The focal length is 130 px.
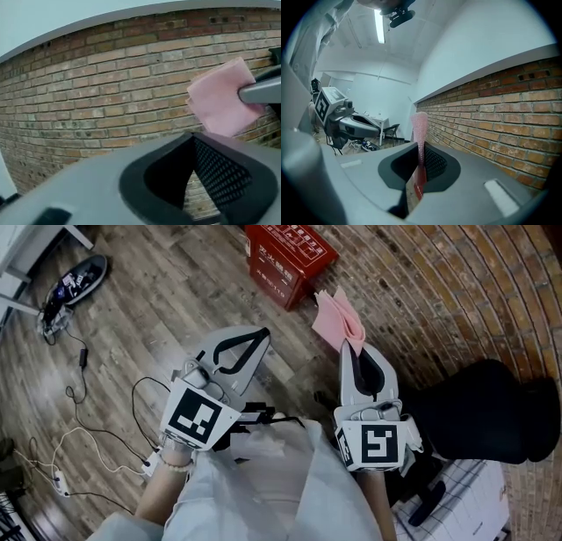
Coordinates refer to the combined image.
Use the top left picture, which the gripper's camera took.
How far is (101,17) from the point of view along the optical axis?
21.95 inches

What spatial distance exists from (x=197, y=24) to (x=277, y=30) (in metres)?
0.552

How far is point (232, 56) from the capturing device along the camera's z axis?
52.0cm

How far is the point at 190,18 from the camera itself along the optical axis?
533 millimetres

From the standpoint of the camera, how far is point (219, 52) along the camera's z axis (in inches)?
21.10

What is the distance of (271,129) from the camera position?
54.5 cm

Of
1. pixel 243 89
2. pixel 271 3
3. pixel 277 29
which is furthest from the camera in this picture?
pixel 277 29

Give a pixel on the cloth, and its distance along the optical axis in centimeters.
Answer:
(222, 97), 17.3 centimeters

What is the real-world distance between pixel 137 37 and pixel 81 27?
325 mm

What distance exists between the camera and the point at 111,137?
79.7 cm

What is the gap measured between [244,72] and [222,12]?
0.652 metres

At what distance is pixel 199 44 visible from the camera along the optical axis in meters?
0.555

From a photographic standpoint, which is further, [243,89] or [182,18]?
[182,18]

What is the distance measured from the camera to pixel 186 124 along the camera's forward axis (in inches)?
26.34

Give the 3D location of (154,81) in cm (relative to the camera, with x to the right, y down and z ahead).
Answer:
(6.8, -15.7, 66.3)

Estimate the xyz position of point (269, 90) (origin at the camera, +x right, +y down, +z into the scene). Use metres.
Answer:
(0.163, -0.016, 0.114)

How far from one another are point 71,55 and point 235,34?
38.86 inches

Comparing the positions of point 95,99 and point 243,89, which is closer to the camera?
point 243,89
